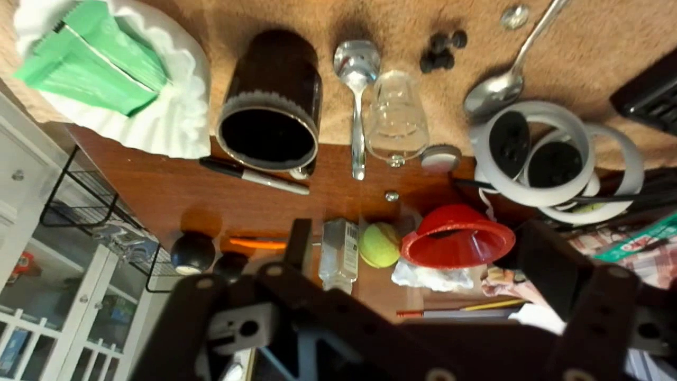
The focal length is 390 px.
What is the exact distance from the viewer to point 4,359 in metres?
1.499

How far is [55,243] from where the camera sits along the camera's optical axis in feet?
5.871

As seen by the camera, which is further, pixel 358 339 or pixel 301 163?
pixel 301 163

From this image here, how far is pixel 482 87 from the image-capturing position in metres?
0.328

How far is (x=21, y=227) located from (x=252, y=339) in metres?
2.031

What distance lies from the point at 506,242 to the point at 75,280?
2.120 meters

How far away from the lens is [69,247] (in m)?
1.862

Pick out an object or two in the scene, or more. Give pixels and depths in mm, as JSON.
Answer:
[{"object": "spoon", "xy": [357, 80], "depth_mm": 325}]

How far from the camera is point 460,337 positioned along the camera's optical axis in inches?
3.57

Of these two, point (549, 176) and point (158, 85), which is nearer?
point (158, 85)

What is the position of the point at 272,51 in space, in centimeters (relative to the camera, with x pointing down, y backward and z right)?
(-10.2, -28.2, -5.0)

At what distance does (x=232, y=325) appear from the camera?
11.2 cm

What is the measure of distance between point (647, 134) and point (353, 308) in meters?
0.408

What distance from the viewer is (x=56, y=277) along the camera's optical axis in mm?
1796

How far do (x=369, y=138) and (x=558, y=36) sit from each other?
182 millimetres

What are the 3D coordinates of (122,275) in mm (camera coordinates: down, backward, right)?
(475, -2194, -1232)

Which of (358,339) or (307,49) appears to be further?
(307,49)

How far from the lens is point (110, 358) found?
2048mm
